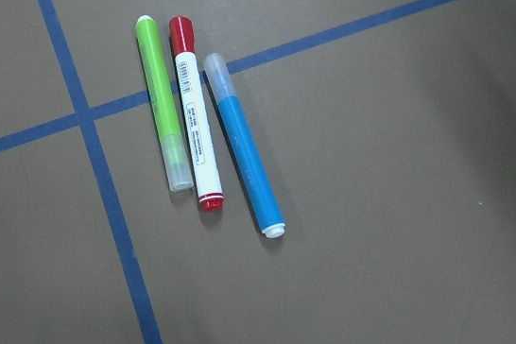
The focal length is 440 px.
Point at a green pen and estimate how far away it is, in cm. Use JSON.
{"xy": [147, 32], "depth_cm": 31.4}
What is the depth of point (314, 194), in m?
0.289
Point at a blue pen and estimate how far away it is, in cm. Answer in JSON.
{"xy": [271, 222], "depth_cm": 26.9}
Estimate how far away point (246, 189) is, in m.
0.289
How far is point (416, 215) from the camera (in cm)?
28.4
